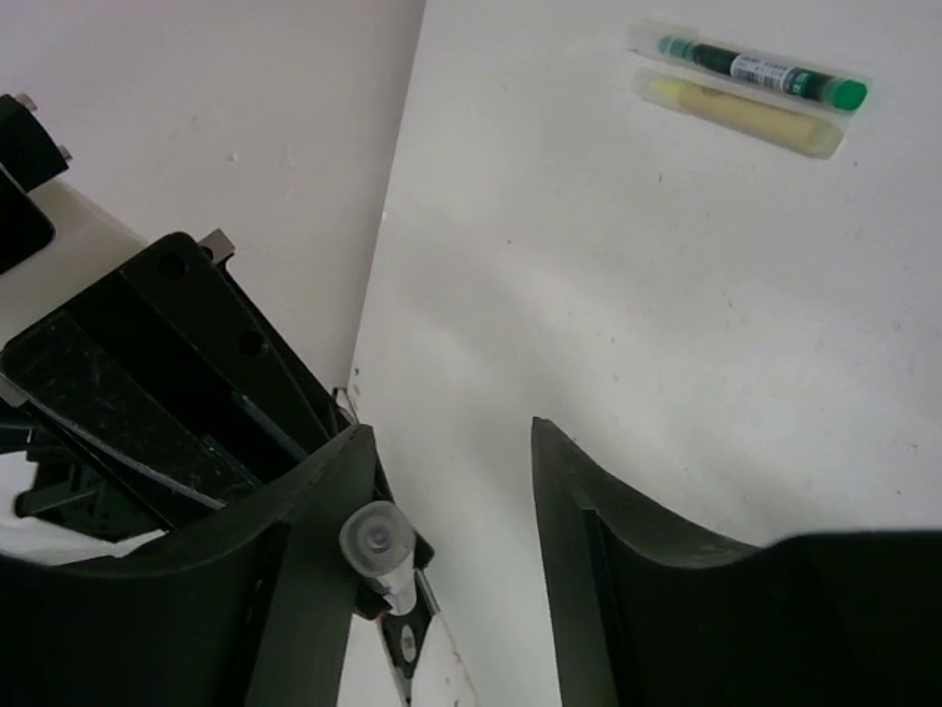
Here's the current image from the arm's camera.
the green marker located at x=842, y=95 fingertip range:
180 mm.
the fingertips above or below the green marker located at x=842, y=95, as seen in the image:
Below.
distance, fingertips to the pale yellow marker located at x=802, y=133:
176 mm.
